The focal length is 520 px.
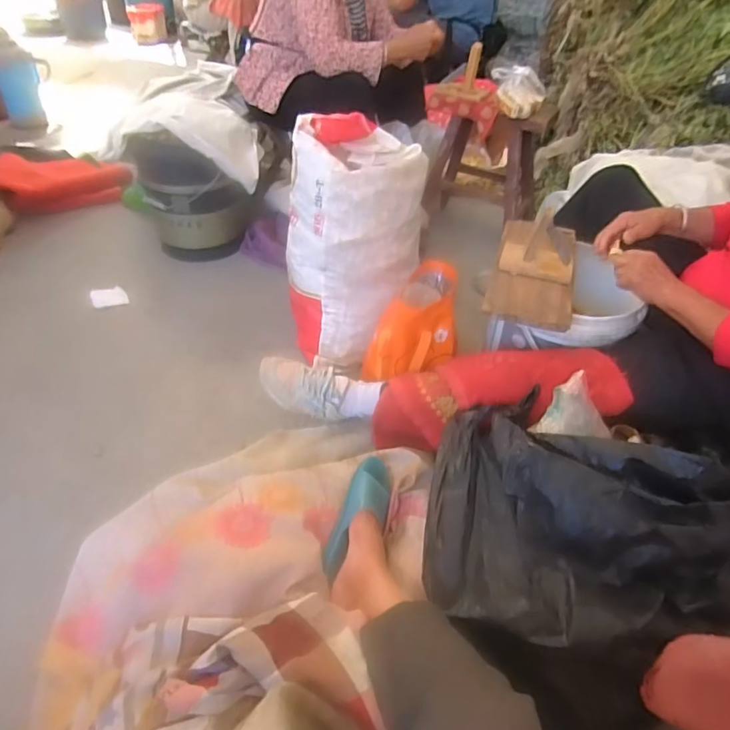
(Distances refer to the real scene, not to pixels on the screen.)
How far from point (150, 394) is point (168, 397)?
0.04 metres

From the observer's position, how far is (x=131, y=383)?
4.057 ft

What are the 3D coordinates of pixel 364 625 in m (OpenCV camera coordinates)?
(0.000, 0.363, 0.727)

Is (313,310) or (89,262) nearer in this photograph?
(313,310)

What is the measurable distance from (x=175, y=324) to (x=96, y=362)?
223 mm

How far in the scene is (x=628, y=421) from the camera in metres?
0.99

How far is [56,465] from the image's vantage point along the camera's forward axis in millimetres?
1040

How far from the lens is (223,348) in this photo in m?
1.34

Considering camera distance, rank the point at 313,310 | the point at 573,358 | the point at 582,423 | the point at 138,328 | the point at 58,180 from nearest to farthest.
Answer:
the point at 582,423
the point at 573,358
the point at 313,310
the point at 138,328
the point at 58,180

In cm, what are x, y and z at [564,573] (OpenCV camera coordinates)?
(27.2, 28.4, 71.0)

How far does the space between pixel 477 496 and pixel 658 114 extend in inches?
52.10

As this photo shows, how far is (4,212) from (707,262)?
6.372 feet

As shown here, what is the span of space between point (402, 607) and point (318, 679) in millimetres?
140

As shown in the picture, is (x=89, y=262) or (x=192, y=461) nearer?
(x=192, y=461)

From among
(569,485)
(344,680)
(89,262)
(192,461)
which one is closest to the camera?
(344,680)

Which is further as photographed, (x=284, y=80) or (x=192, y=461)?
(x=284, y=80)

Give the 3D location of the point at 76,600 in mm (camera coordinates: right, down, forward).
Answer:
(-455, 372, 825)

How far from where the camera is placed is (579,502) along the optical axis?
0.72 metres

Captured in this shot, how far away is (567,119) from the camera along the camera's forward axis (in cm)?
202.9

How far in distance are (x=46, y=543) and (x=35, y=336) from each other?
59.8 cm

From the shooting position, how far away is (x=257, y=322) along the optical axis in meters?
1.39

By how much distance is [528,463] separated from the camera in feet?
2.50

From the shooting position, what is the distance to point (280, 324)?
137.2cm
